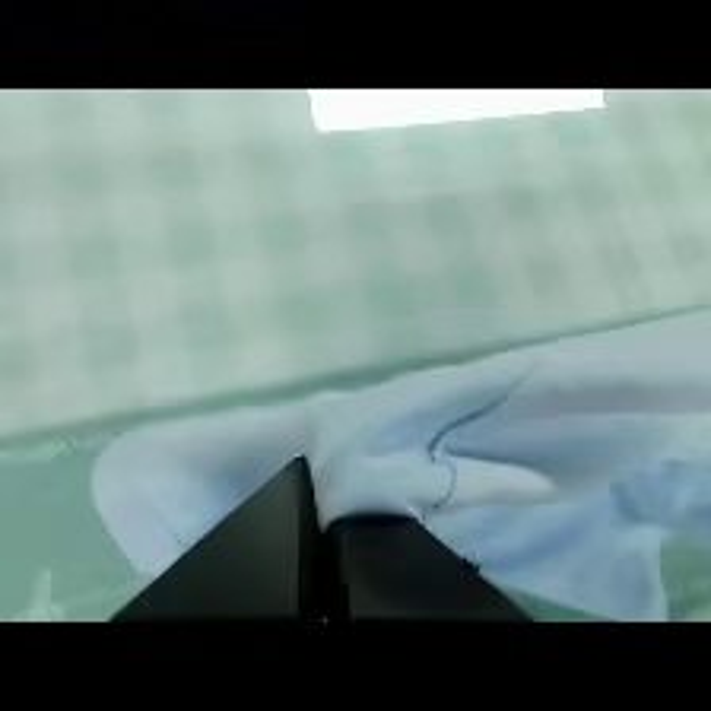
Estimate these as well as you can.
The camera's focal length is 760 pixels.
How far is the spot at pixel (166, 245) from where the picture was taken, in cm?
61.4
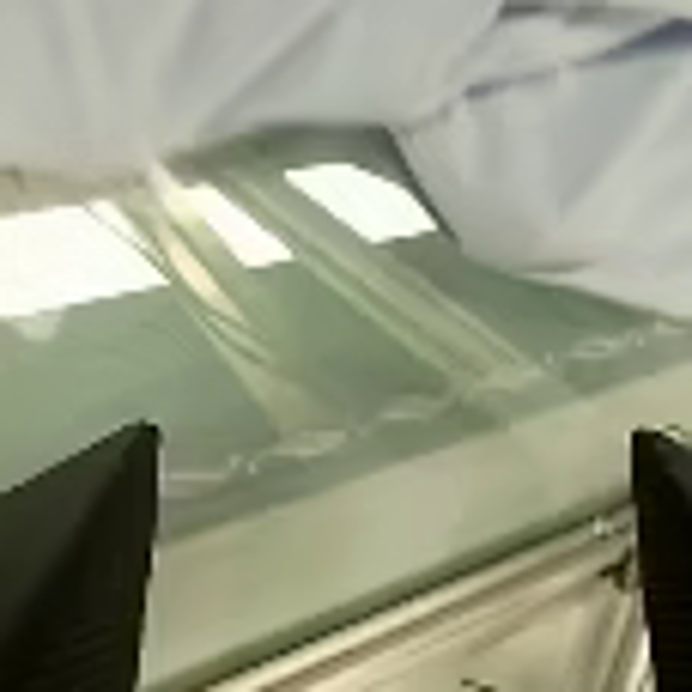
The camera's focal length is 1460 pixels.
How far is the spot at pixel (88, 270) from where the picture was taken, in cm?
29.3
